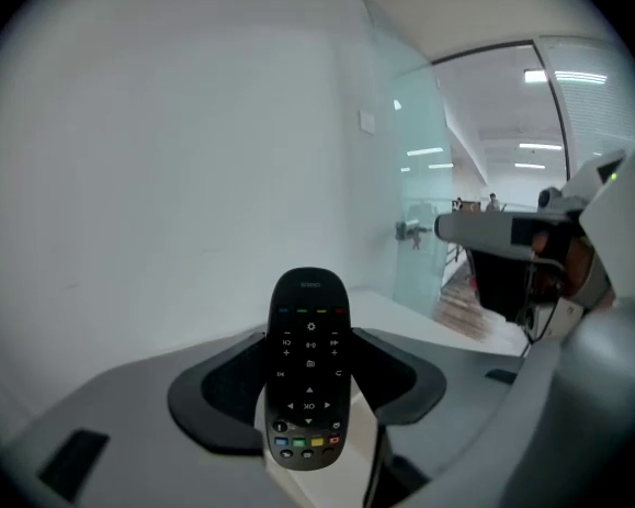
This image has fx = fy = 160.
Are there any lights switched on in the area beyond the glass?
Yes, several bright ceiling lights are on there.
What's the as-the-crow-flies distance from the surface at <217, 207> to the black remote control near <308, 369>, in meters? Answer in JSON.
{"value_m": 0.419}
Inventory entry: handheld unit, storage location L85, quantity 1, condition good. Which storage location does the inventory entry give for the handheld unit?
Location L85
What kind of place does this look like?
It looks like an indoor room with plain white walls and glass panels opening onto a larger bright space.
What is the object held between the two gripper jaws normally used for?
It is normally used to control a TV or similar device from a distance.
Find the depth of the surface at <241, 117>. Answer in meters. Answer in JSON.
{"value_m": 0.336}
